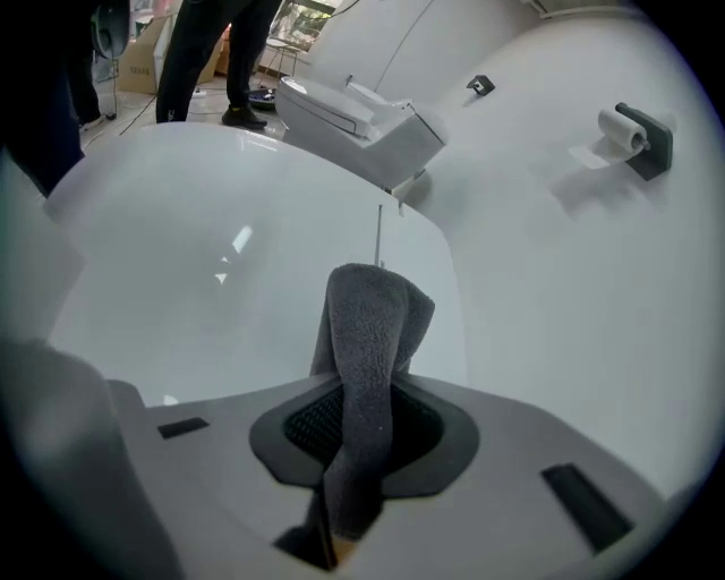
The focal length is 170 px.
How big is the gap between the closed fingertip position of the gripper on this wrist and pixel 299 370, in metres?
0.05

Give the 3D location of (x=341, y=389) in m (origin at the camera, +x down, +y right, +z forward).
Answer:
(0.054, -0.013, 0.085)

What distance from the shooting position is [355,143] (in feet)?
1.74

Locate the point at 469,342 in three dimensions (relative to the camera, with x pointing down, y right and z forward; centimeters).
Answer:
(12.3, 24.1, 35.3)

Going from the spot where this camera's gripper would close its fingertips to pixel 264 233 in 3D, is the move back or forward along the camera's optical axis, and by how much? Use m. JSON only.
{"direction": "forward", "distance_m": 0.044}

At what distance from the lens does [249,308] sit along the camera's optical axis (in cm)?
12.4

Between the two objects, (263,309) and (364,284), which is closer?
(364,284)

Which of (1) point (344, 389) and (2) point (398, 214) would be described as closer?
(1) point (344, 389)

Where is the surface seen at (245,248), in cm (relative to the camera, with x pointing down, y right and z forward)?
(-3.7, -11.0, 13.7)

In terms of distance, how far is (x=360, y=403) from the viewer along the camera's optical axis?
3.24 inches

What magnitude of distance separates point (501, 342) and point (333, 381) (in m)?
0.36

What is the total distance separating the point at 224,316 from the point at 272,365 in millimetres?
54

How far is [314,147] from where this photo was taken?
60.2 cm

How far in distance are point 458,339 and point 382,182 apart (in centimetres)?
67.1

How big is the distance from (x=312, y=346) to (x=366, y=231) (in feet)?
0.52

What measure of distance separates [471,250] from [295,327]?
1.610ft

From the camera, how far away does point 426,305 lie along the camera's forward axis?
0.12 m

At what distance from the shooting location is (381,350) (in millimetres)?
94

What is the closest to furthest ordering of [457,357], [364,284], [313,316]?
[364,284] < [313,316] < [457,357]

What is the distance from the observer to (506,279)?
0.33 meters

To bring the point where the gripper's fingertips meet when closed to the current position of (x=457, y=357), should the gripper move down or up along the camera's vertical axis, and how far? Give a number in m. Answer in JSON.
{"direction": "down", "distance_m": 0.051}

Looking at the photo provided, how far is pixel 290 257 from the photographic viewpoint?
15.8 centimetres

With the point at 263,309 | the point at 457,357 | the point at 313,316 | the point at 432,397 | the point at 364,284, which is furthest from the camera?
the point at 457,357

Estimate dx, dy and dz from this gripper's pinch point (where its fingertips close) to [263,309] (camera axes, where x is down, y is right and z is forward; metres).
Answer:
(-0.036, -0.078, 0.023)

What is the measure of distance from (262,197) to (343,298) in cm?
15.8

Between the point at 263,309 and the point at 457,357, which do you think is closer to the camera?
the point at 263,309

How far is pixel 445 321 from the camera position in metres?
0.25
